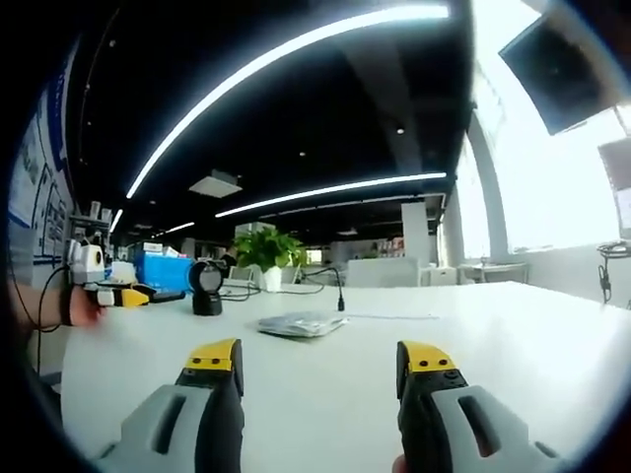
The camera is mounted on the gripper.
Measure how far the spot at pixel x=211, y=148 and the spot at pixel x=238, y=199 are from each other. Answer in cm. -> 199.6 centimeters
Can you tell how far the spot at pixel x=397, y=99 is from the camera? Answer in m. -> 2.027 meters
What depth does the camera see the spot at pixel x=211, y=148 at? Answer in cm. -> 282.1 centimeters
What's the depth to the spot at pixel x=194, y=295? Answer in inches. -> 17.0 inches
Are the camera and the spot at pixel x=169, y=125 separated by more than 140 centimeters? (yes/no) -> yes
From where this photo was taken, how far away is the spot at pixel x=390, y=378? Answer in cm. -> 18.5 centimeters
